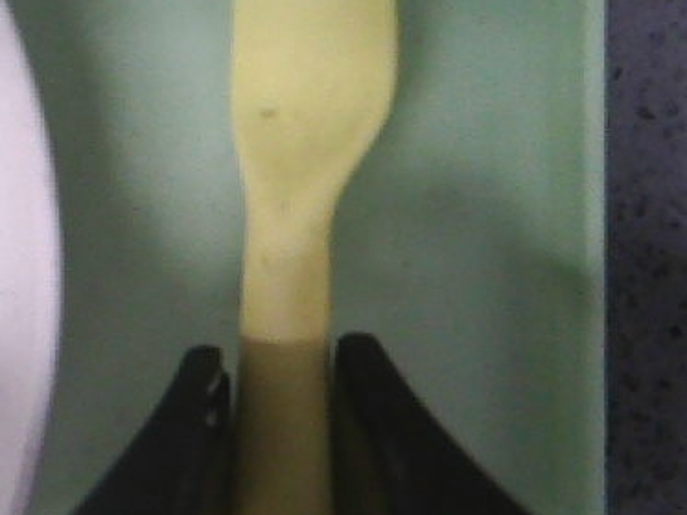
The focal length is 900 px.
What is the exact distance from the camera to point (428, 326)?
147mm

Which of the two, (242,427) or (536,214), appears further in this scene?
(536,214)

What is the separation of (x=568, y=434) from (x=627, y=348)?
20 millimetres

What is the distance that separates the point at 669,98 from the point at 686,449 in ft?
0.19

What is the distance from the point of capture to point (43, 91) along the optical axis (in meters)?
0.14

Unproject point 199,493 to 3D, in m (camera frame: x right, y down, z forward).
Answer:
(-0.013, 0.021, 0.082)

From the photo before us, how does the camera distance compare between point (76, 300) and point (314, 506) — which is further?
point (76, 300)

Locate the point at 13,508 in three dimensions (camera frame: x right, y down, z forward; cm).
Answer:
(-4.4, 3.4, 12.4)

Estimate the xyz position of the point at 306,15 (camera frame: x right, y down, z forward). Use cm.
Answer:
(-0.5, -3.4, 12.3)

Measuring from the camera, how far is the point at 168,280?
14.1 centimetres

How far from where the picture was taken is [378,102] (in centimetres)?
12.4

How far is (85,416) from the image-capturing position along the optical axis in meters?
0.14

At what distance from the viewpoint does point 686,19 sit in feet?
0.50

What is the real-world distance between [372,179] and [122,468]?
7.1cm

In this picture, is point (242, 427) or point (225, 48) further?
point (225, 48)

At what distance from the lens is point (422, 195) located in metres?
0.14

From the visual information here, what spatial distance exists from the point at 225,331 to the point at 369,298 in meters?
0.02

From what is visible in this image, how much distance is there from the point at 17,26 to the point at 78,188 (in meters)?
0.03

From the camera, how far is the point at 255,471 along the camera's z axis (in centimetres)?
10.8

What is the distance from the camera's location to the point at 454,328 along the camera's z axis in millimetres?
147

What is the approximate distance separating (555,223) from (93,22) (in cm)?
7.8
